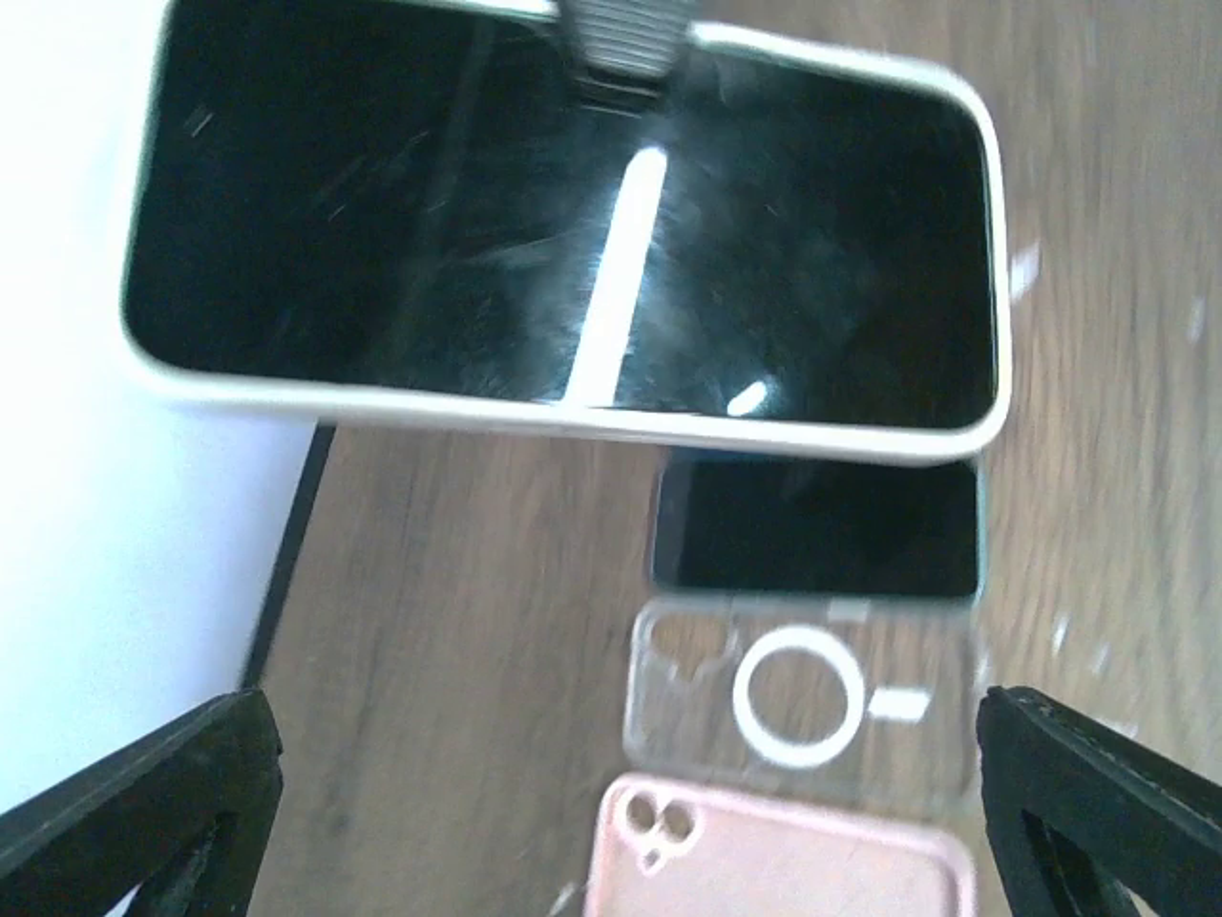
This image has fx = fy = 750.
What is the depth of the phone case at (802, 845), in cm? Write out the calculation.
Real size ~ 15.4 cm
Endpoints: (594, 845), (961, 845)
Size in pixels = 961 - 594 = 367 px
Depth = focal length * real size / size in pixels = 750 * 15.4 / 367 = 31.5 cm
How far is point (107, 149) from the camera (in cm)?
41.0
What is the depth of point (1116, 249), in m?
0.328
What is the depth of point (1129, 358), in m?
0.312
